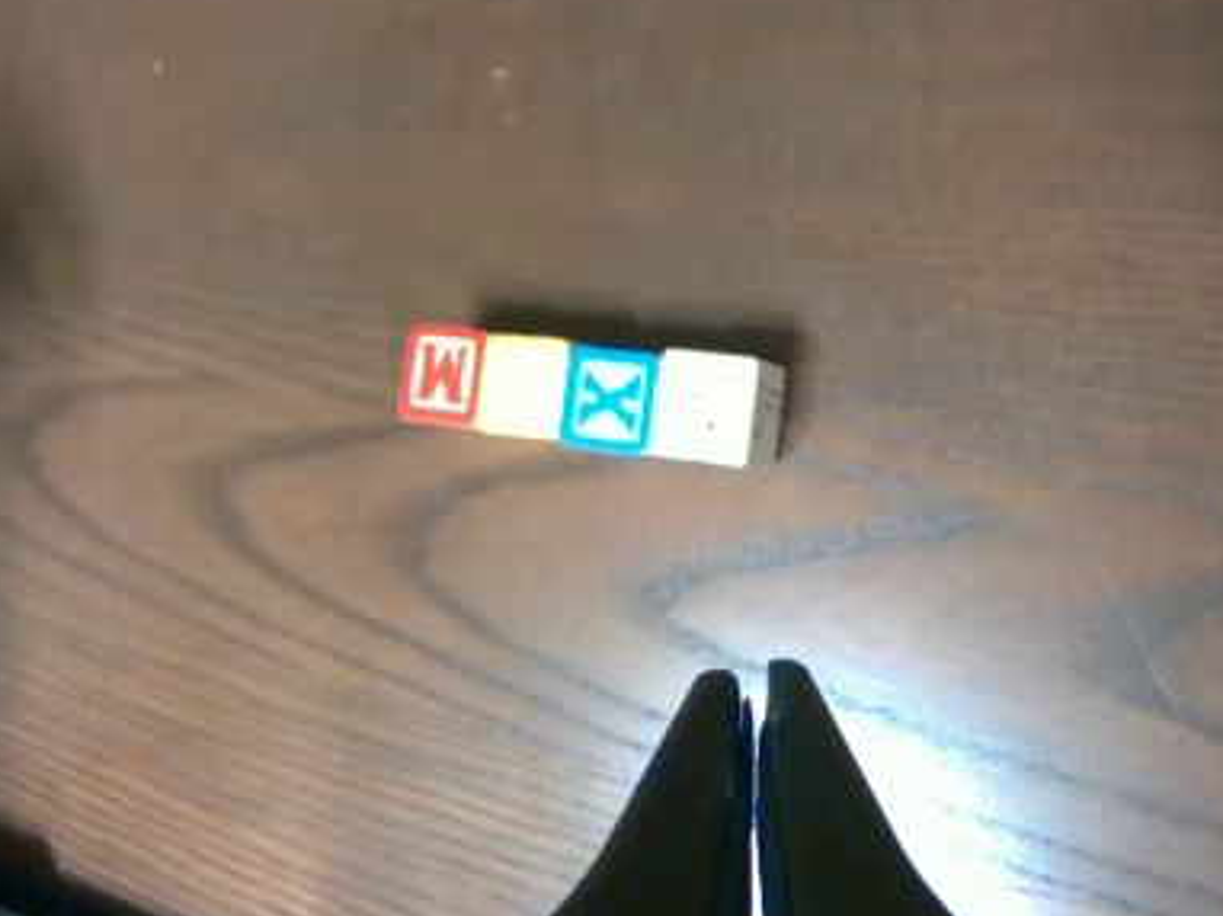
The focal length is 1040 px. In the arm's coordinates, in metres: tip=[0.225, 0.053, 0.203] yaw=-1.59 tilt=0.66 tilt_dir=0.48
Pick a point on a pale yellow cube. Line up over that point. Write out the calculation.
Pale yellow cube: pixel (526, 363)
Going straight down, the gripper lands at: (996, 595)
Error right in the picture ≈ -0.138 m
Error up in the picture ≈ 0.068 m
Picture right, in the arm's axes = (cos(yaw), sin(yaw)) = (cos(-1.59), sin(-1.59)) = (-0.019, -1.000)
Picture up, in the arm's axes = (-sin(yaw), cos(yaw)) = (1.000, -0.019)
Move = error right × picture right + error up × picture up = -0.138 × (-0.019, -1.000) + 0.068 × (1.000, -0.019) = (0.071, 0.137) m
Goal = tip + move = (0.225, 0.053) + (0.071, 0.137) = (0.296, 0.190) m
Distance to move = √(0.071² + 0.137²) = 0.154 m
Lined up before moving (within 0.02 m)? 0.154 ≥ 0.02, so no
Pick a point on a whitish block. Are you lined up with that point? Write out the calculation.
Whitish block: pixel (718, 389)
Going straight down, the gripper lands at: (996, 595)
Error right in the picture ≈ -0.074 m
Error up in the picture ≈ 0.058 m
Picture right, in the arm's axes = (cos(yaw), sin(yaw)) = (cos(-1.59), sin(-1.59)) = (-0.019, -1.000)
Picture up, in the arm's axes = (-sin(yaw), cos(yaw)) = (1.000, -0.019)
Move = error right × picture right + error up × picture up = -0.074 × (-0.019, -1.000) + 0.058 × (1.000, -0.019) = (0.059, 0.073) m
Goal = tip + move = (0.225, 0.053) + (0.059, 0.073) = (0.284, 0.126) m
Distance to move = √(0.059² + 0.073²) = 0.094 m
Lined up (within 0.02 m)? 0.094 ≥ 0.02, so no
